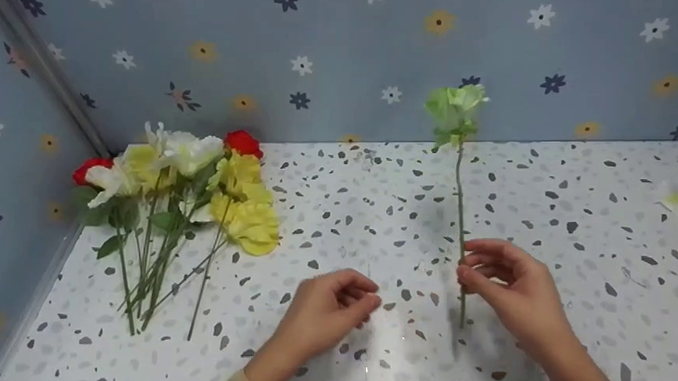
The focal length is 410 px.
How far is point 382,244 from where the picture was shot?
0.663m

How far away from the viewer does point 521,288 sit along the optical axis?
45.3 centimetres

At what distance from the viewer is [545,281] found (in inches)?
17.82

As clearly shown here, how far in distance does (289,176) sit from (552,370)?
0.503 metres

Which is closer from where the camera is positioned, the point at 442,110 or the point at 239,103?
the point at 442,110

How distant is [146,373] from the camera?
1.805ft

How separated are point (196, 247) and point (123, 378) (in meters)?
0.216

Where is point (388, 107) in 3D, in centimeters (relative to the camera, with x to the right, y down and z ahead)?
(8.8, -15.1, 75.4)

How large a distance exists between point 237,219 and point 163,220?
13.2 centimetres

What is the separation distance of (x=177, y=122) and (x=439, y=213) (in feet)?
1.708

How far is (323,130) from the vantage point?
810 millimetres

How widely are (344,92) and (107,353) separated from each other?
0.553 m

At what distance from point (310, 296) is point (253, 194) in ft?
0.910

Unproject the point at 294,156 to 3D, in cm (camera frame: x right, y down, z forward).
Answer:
(-8.8, -6.6, 80.1)

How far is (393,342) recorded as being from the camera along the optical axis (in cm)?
55.9

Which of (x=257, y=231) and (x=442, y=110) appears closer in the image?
(x=442, y=110)

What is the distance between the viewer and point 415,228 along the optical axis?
0.678 meters

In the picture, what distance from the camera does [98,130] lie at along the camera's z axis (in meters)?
0.815

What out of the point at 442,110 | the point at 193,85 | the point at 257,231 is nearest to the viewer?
the point at 442,110

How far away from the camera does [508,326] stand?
1.467 ft

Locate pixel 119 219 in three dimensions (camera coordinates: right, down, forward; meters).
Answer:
(-0.387, 0.052, 0.710)

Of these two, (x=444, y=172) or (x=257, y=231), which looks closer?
(x=257, y=231)

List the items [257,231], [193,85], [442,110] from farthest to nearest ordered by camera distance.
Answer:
[193,85] > [257,231] > [442,110]
